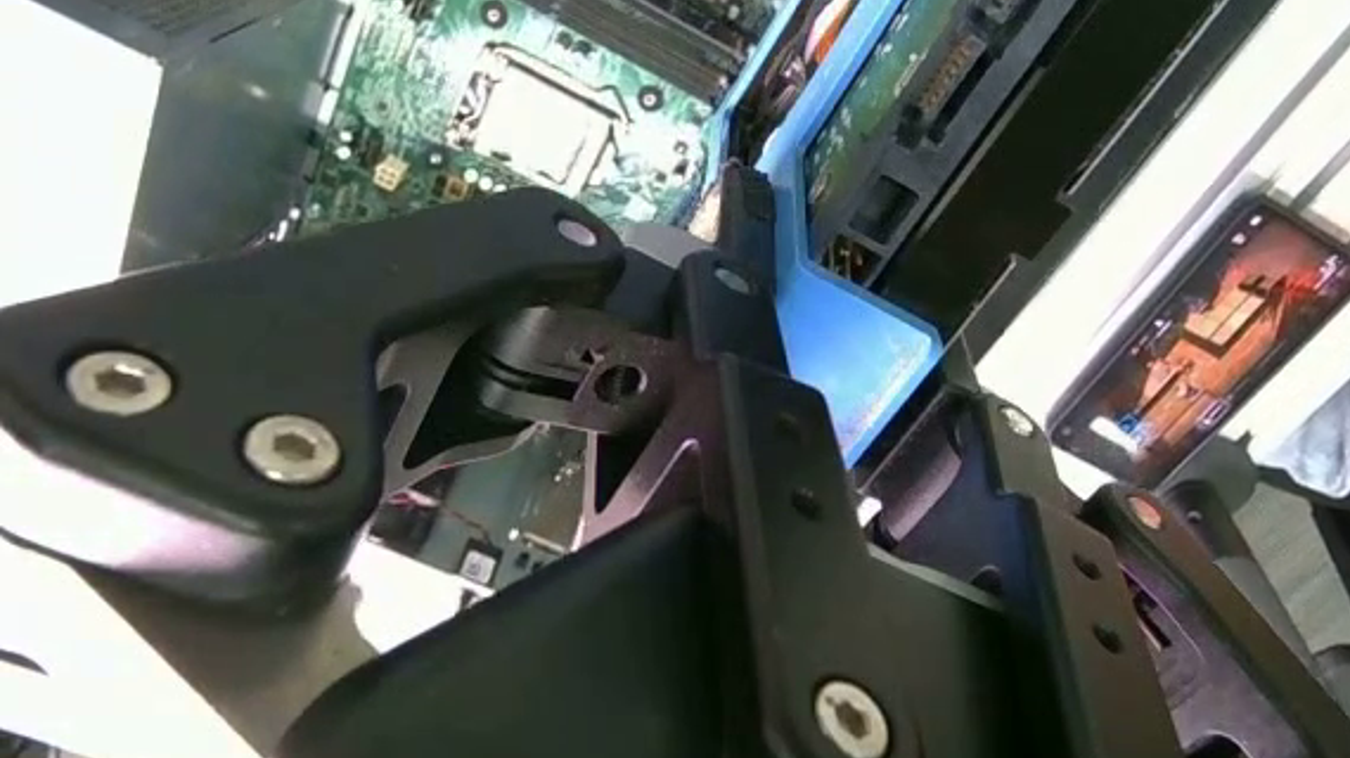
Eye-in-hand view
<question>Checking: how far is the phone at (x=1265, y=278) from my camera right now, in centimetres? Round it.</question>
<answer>Around 46 centimetres.</answer>
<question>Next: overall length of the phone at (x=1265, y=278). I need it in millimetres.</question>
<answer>Roughly 163 millimetres.</answer>
